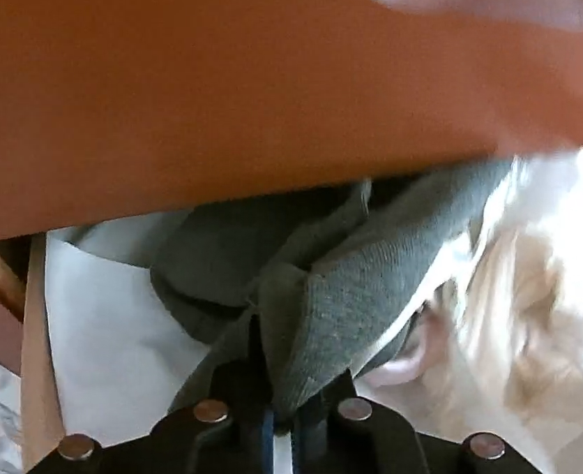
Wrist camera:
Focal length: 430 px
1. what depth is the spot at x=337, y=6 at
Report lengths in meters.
Its depth is about 0.080 m.
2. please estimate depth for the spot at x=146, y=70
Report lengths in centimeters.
The camera is 8.2 cm from the spot at x=146, y=70.
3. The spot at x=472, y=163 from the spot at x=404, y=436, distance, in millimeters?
I get 100 mm.
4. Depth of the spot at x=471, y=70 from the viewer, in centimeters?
Close to 10.4 cm.
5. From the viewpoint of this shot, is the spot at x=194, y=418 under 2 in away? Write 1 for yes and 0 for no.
0
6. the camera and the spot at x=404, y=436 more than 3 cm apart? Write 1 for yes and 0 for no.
1
